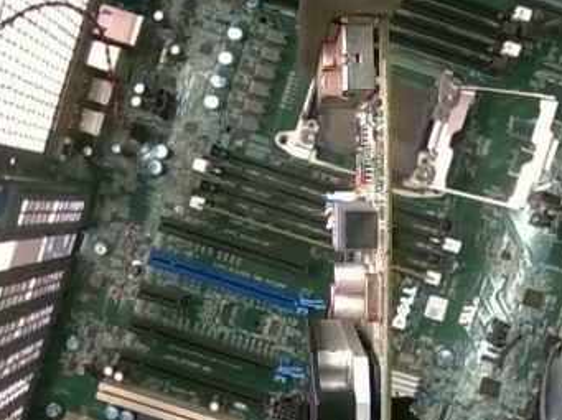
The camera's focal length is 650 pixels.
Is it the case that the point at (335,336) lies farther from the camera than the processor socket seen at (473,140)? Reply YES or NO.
NO
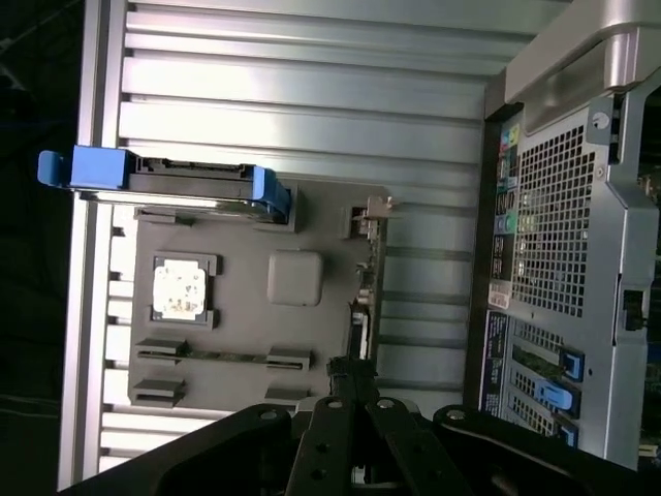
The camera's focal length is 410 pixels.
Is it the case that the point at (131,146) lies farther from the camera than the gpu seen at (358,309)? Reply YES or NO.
YES
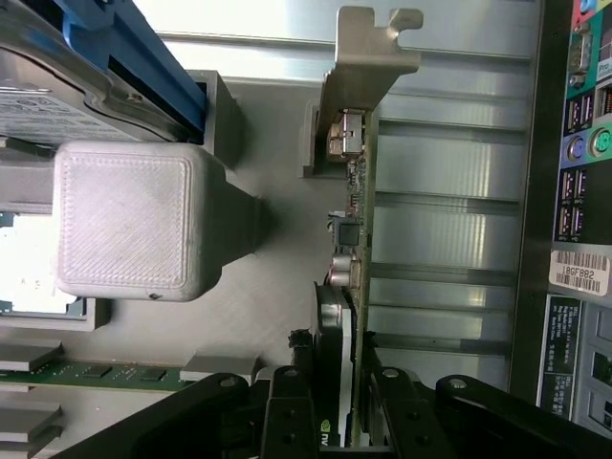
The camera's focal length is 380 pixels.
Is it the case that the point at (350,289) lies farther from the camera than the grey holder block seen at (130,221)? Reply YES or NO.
YES
